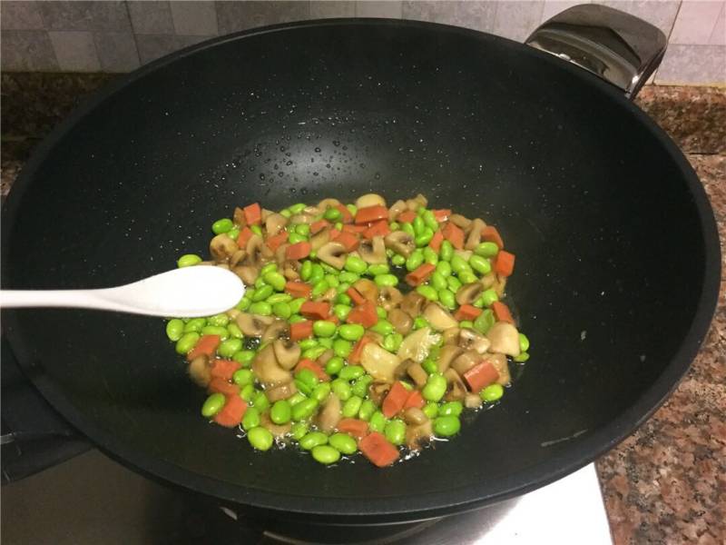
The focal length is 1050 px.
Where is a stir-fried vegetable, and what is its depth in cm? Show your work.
Location: (354, 327)
Edges: (177, 346), (509, 311)
Size in the image = sqrt((509 - 177)^2 + (346 - 311)^2) = 334 px
True size: about 16.5 cm
Distance from the camera = focal length * true size / size in the image = 1050 * 16.5 / 334 = 51.9 cm
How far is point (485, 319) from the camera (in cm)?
51.8
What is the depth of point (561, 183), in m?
0.525
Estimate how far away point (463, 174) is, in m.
0.560
